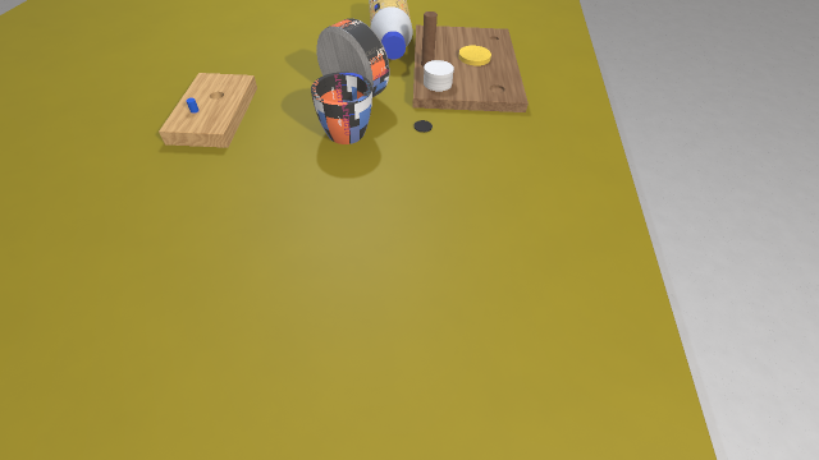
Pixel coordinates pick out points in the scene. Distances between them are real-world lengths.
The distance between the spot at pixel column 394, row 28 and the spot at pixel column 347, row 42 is 0.122 m.
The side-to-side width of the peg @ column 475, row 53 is 0.041 m.
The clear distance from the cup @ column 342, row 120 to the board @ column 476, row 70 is 0.062 m.
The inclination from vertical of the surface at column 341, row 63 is 0°.
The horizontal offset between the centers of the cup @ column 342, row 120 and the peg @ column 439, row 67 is 0.132 m.
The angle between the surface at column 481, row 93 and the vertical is 90°.
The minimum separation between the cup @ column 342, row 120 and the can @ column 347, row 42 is 0.010 m.
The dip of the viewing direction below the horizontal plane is 49°.
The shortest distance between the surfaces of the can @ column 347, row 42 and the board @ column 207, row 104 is 0.079 m.
